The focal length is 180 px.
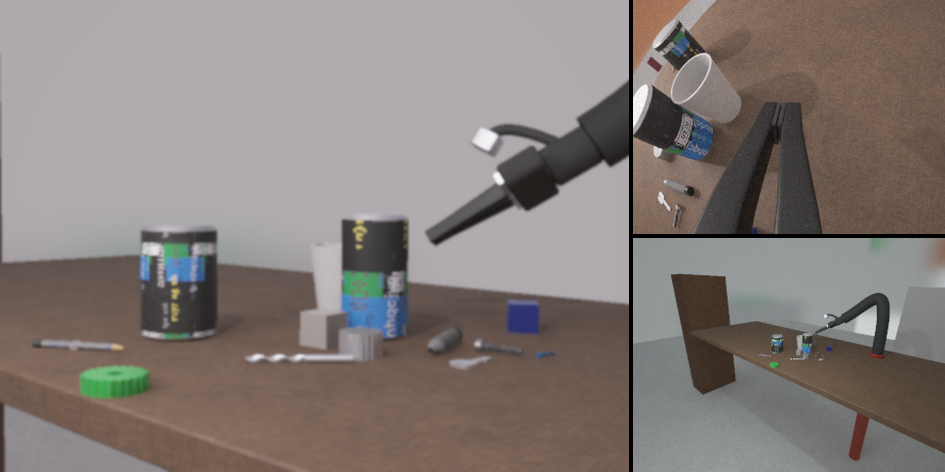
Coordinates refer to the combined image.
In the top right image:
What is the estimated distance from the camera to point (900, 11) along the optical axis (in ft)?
0.760

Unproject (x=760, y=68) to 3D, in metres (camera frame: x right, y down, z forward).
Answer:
(-0.048, -0.078, 0.274)

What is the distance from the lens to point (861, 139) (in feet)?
0.598

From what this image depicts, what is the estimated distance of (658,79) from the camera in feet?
1.320

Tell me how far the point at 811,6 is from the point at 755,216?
14.55 inches

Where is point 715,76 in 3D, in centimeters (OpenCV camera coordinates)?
(-8.7, -4.4, 18.8)

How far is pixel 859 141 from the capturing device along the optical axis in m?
0.182

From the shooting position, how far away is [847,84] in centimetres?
21.3

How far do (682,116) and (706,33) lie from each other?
0.311m

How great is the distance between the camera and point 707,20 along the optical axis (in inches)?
17.22

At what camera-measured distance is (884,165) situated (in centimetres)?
16.3

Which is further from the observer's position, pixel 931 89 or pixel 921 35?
pixel 921 35

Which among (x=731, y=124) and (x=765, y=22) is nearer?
(x=731, y=124)

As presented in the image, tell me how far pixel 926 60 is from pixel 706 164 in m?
0.355

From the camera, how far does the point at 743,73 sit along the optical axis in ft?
0.924

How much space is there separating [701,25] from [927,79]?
1.877 ft

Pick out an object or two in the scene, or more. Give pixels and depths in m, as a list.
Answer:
- can (667, 124): 0.171 m
- bolt (679, 208): 0.216 m
- gear (661, 154): 0.255 m
- cup (710, 92): 0.187 m
- key (663, 200): 0.239 m
- marker (679, 187): 0.221 m
